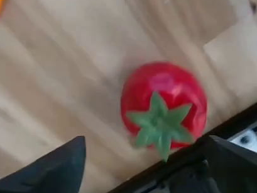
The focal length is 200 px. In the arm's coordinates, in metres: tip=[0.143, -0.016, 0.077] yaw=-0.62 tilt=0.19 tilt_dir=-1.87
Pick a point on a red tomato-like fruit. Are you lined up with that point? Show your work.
Red tomato-like fruit: pixel (163, 109)
Going straight down, the gripper lands at: (143, 112)
Offset right in the image ≈ 0.013 m
Offset up in the image ≈ 0.002 m
Image right, in the arm's axes = (cos(yaw), sin(yaw)) = (cos(-0.62), sin(-0.62)) = (0.814, -0.581)
Image up, in the arm's axes = (-sin(yaw), cos(yaw)) = (0.581, 0.814)
Move = offset right × image right + offset up × image up = 0.013 × (0.814, -0.581) + 0.002 × (0.581, 0.814) = (0.012, -0.006) m
Goal = tip + move = (0.143, -0.016) + (0.012, -0.006) = (0.155, -0.022) m
Length of the move = √(0.012² + (-0.006)²) = 0.013 m
Lined up (within 0.02 m)? 0.013 < 0.02, so yes
